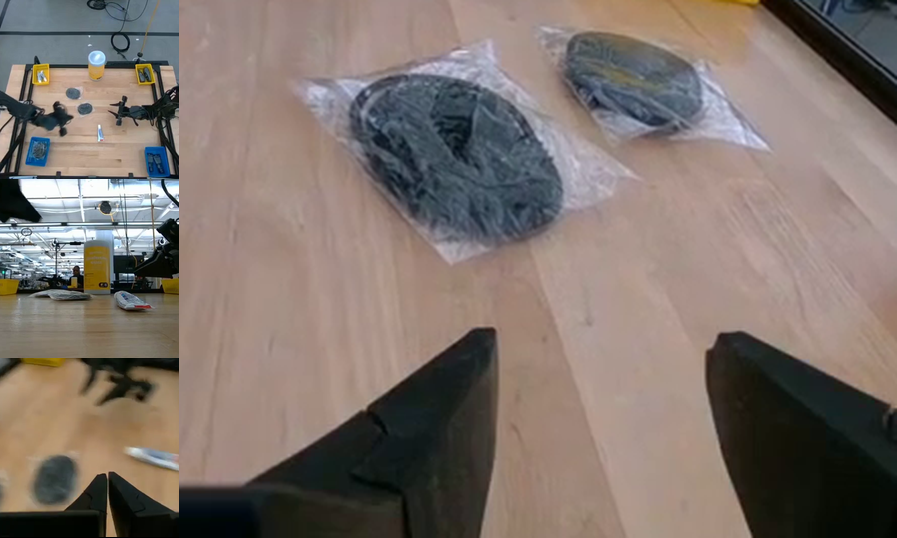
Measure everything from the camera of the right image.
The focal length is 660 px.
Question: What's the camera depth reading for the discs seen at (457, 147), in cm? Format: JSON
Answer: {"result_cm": 25.4}

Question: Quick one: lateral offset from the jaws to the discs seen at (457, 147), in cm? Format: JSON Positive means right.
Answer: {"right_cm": -4.2}

